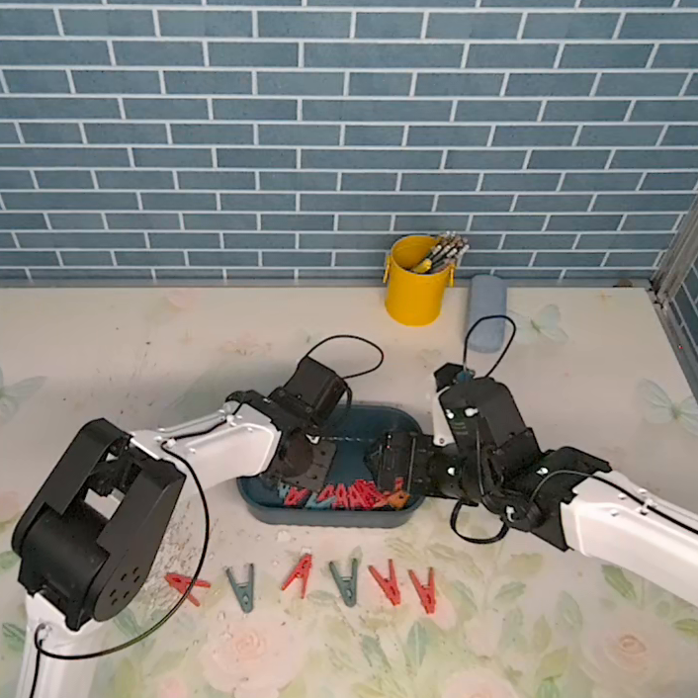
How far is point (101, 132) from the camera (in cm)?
104.3
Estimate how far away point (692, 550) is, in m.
0.517
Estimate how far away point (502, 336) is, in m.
1.135
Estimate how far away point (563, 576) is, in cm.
91.0
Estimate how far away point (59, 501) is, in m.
0.552
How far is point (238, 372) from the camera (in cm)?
115.0
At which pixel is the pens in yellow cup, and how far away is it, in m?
(444, 255), 1.054 m
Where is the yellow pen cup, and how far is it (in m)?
(415, 295), 1.148 m
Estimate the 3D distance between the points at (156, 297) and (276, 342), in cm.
23.4
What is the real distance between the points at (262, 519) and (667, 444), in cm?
59.2
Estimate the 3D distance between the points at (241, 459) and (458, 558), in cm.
39.8
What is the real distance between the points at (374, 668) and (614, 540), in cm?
38.5
